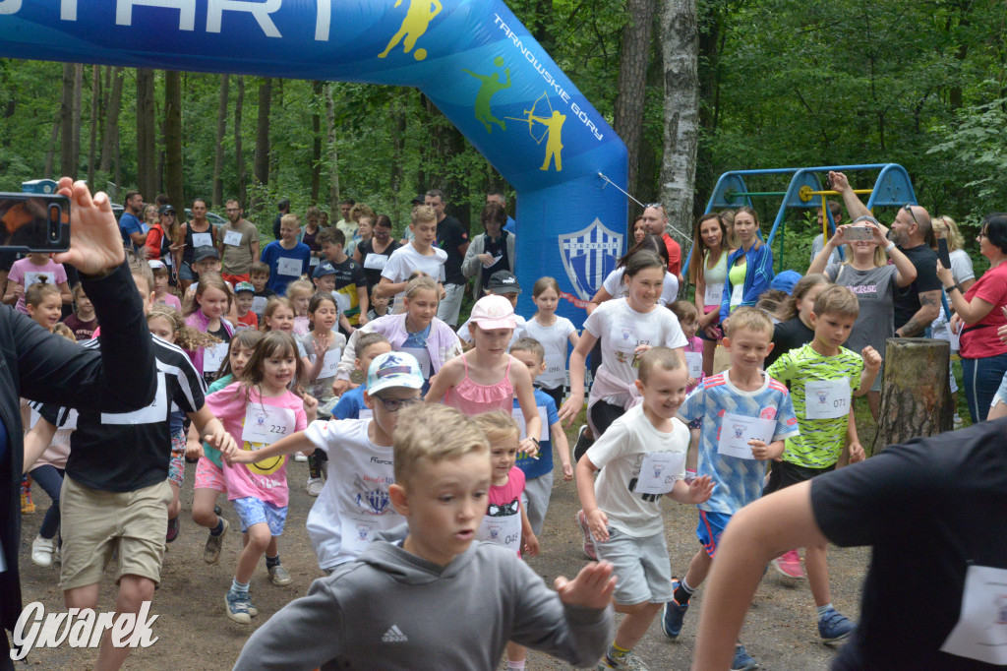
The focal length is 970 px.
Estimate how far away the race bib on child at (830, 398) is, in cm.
554.7
